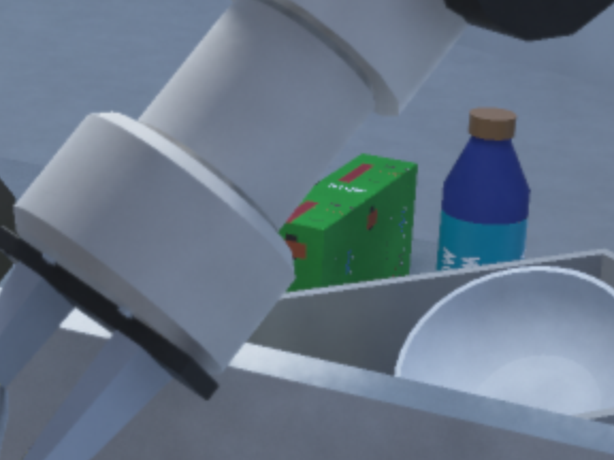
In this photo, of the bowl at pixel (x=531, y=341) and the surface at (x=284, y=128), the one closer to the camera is the surface at (x=284, y=128).
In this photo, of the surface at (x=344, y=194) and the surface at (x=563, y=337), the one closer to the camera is the surface at (x=563, y=337).
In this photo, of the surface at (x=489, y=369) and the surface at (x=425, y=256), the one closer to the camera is the surface at (x=489, y=369).
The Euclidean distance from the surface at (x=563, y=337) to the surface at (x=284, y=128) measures 2.0 ft.
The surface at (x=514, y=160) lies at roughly 4.7 ft from the camera.
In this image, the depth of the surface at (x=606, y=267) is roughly 4.3 ft.
